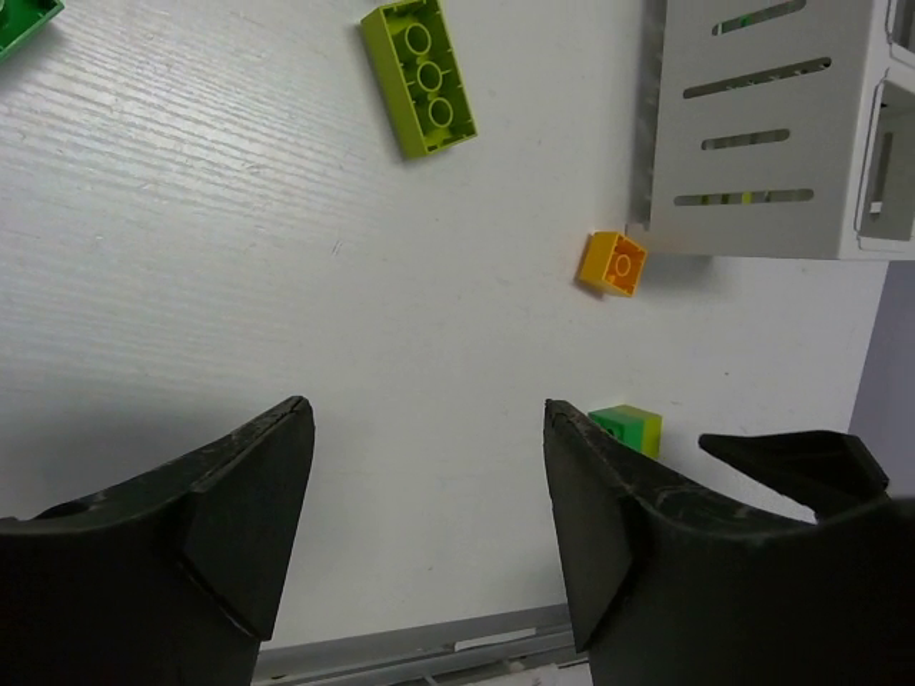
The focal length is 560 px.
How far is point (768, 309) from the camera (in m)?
0.494
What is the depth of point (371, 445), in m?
0.294
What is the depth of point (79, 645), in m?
0.061
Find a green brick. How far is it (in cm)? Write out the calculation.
Position in the image: (405, 35)
Edges: (382, 88), (456, 63)
Span in pixels = sqrt((456 - 382)^2 + (88 - 63)^2) = 78 px
Real span: about 3.7 cm
Depth = focal length * real span / span in pixels = 560 * 3.7 / 78 = 26.6 cm
